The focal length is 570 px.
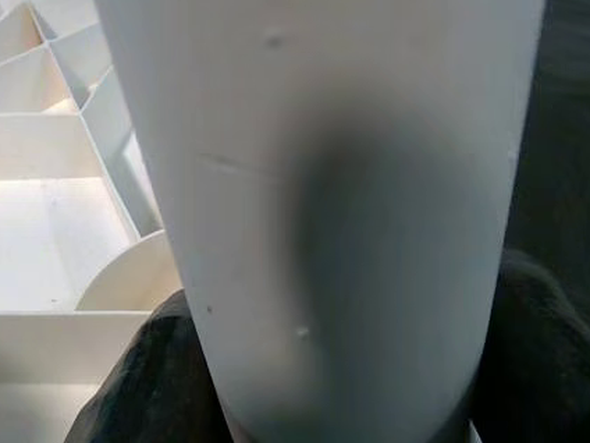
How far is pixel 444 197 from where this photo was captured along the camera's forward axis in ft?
0.168

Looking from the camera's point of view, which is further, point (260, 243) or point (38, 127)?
point (38, 127)

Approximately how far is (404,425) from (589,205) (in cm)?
22.0

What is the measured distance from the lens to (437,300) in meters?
0.054

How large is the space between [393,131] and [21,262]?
20.5 cm

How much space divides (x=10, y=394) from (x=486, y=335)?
6.13 inches

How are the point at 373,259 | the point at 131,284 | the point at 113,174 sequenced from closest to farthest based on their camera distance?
1. the point at 373,259
2. the point at 131,284
3. the point at 113,174

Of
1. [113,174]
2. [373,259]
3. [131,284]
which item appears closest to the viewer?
[373,259]

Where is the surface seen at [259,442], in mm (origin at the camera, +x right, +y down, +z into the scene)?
(-4, 25, 65)

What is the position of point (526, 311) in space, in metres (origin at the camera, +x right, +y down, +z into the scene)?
(0.027, 0.011, 0.066)

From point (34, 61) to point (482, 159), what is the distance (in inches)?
12.53

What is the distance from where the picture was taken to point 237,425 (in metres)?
0.066

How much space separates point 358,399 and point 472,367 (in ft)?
0.049

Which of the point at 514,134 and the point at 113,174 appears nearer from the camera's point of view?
the point at 514,134

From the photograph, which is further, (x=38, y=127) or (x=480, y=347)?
(x=38, y=127)

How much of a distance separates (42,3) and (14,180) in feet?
0.576

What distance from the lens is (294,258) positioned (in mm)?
52

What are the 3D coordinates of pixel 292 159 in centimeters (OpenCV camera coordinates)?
(0.0, -0.6, 5.0)

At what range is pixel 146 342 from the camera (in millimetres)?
68

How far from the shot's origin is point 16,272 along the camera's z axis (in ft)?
0.700

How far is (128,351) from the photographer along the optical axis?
6.8cm

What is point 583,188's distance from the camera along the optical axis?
25.5 cm

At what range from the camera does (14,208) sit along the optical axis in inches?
9.73
